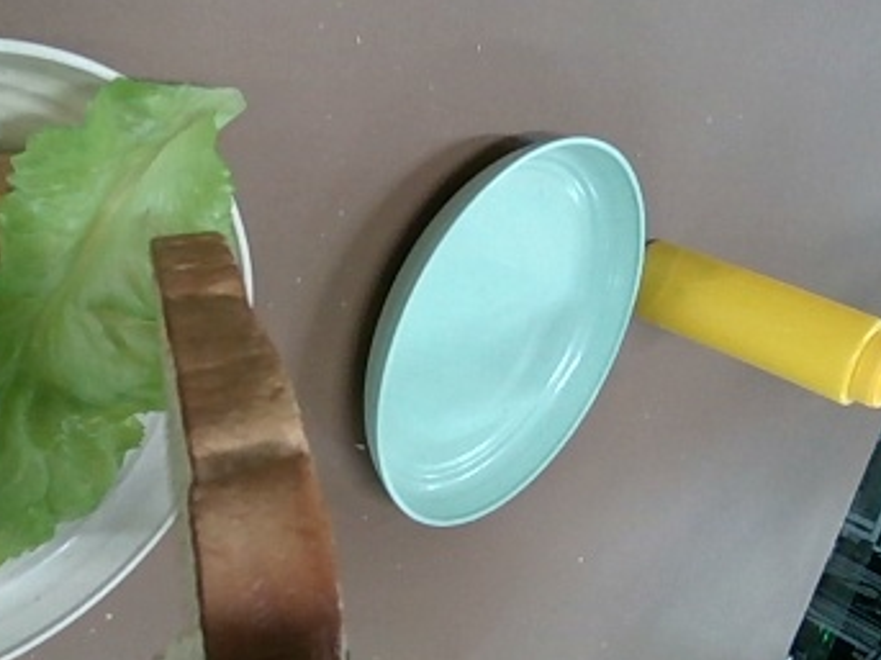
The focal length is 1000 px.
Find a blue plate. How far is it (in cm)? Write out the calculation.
Position in the image: (512, 301)
Opposite edges: (408, 512), (594, 140)
Span in pixels = sqrt((594 - 408)**2 + (512 - 140)**2) = 416 px
Physical span ~ 19.9 cm
Distance = focal length * physical span / span in pixels = 1000 * 19.9 / 416 = 47.8 cm
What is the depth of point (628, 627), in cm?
87.5
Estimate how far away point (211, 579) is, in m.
0.127
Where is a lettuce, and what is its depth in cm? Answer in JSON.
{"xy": [3, 381], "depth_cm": 25.9}
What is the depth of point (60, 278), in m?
0.258
